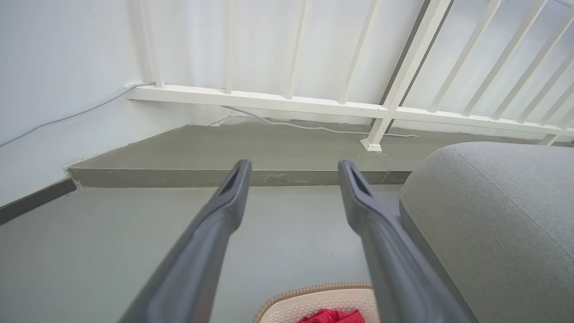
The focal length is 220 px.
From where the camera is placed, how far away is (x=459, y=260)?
0.452 metres

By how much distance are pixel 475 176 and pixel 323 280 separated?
414 mm

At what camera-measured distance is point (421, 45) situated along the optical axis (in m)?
0.664

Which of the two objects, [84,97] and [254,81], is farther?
[254,81]

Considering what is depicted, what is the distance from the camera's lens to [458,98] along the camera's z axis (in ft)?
3.073

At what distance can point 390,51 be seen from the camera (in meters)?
0.894

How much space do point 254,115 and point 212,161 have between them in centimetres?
30.4

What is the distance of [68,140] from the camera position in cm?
52.5

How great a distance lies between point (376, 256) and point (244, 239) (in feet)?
1.846

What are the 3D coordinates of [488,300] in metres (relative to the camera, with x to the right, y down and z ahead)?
(0.386, 0.279, 0.388)

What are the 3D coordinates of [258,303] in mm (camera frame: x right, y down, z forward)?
(-61, 324, 465)

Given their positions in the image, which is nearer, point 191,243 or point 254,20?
point 191,243

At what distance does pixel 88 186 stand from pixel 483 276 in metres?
0.980

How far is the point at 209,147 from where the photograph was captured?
0.730 m

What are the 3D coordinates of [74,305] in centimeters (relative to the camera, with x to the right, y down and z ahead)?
(-41.7, 29.8, 39.7)

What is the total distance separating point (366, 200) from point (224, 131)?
0.789 meters

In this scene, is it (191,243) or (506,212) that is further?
(506,212)

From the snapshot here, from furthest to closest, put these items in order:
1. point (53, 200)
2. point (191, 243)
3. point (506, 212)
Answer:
point (53, 200)
point (506, 212)
point (191, 243)

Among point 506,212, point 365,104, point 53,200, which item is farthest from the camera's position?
point 365,104

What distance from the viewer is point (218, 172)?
25.96 inches

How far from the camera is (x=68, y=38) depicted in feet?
1.421

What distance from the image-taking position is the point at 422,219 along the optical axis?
0.553 m

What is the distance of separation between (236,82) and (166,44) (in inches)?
11.71
